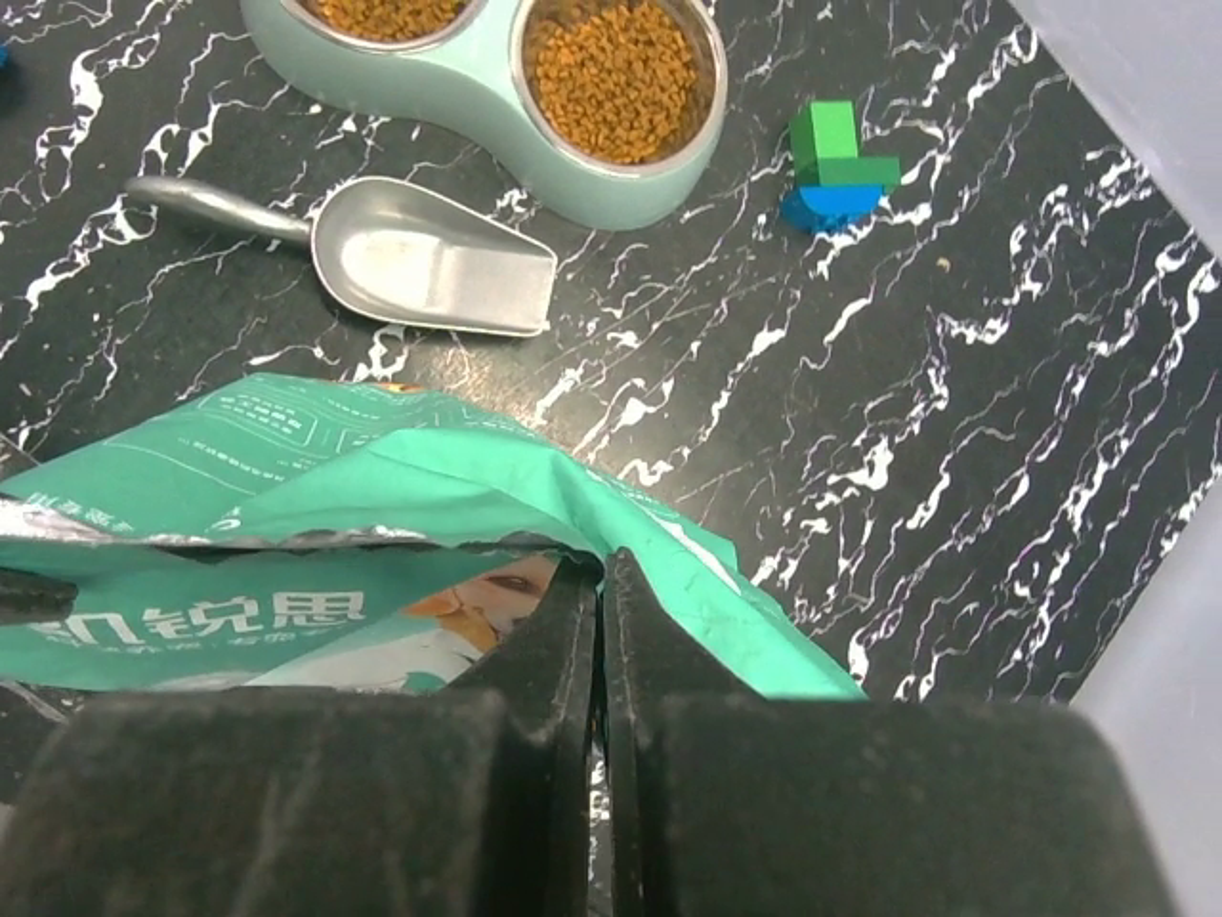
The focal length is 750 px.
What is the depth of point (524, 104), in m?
0.429
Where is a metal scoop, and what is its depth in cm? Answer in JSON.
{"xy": [405, 256], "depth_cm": 45.0}
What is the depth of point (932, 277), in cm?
56.0
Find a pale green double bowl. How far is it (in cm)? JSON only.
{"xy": [461, 77], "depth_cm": 42.4}
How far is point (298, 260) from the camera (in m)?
0.448
